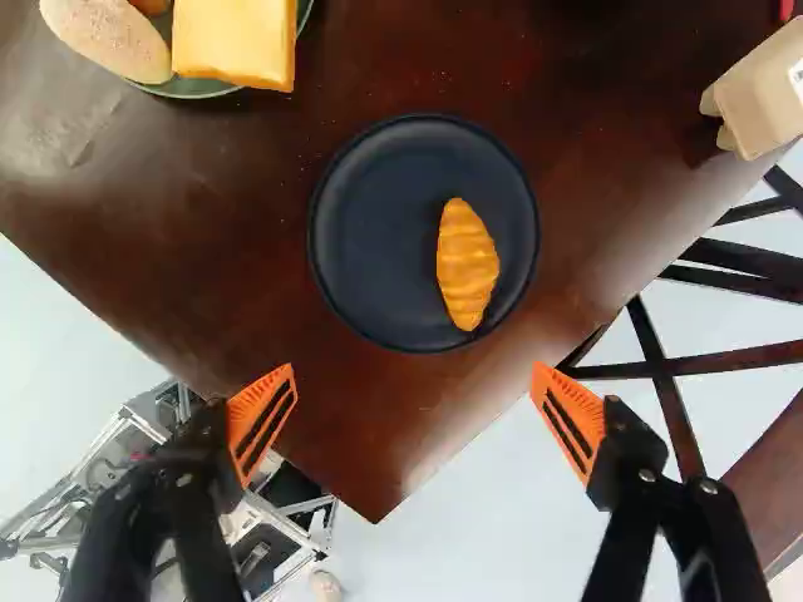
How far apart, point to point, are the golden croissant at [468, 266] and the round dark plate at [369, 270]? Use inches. Approx. 4.5 in
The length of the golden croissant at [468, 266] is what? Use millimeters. Approx. 138 mm
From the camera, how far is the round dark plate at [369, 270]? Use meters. Approx. 0.348 m
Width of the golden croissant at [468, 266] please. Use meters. Approx. 0.066 m
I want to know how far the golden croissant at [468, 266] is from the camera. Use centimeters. Approx. 31.0 cm
